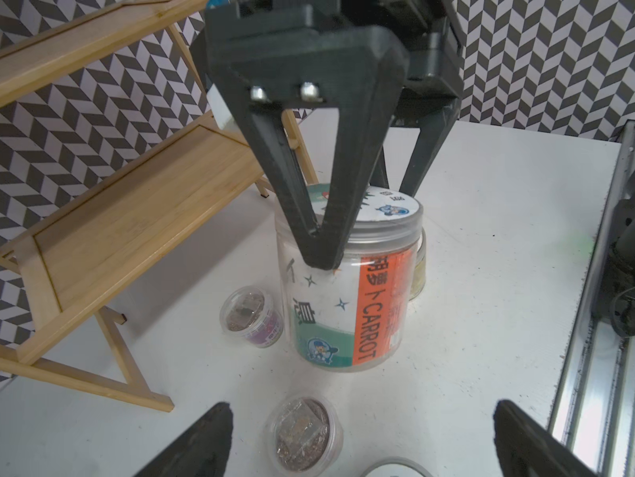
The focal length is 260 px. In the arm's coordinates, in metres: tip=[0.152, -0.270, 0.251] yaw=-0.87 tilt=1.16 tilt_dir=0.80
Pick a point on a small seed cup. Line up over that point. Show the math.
Small seed cup: pixel (302, 433)
Where the gripper would land: (395, 458)
Offset right in the image: about -0.082 m
Offset up in the image: about 0.016 m
Image right, in the arm's axes = (cos(yaw), sin(yaw)) = (cos(-0.87), sin(-0.87)) = (0.645, -0.764)
Image up, in the arm's axes = (-sin(yaw), cos(yaw)) = (0.764, 0.645)
Move = offset right * image right + offset up * image up = -0.082 * (0.645, -0.764) + 0.016 * (0.764, 0.645) = (-0.041, 0.073) m
Target = tip + move = (0.152, -0.270) + (-0.041, 0.073) = (0.111, -0.197) m
Distance to move = sqrt((-0.041)^2 + 0.073^2) = 0.084 m
Lined up before the move (within 0.02 m)? 0.084 >= 0.02, so no
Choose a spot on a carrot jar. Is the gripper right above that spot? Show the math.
Carrot jar: pixel (341, 305)
Where the gripper would land: (395, 458)
Offset right in the image: about -0.005 m
Offset up in the image: about 0.042 m
Image right, in the arm's axes = (cos(yaw), sin(yaw)) = (cos(-0.87), sin(-0.87)) = (0.645, -0.764)
Image up, in the arm's axes = (-sin(yaw), cos(yaw)) = (0.764, 0.645)
Move = offset right * image right + offset up * image up = -0.005 * (0.645, -0.764) + 0.042 * (0.764, 0.645) = (0.029, 0.031) m
Target = tip + move = (0.152, -0.270) + (0.029, 0.031) = (0.181, -0.239) m
Distance to move = sqrt(0.029^2 + 0.031^2) = 0.042 m
Lined up (within 0.02 m)? 0.042 >= 0.02, so no
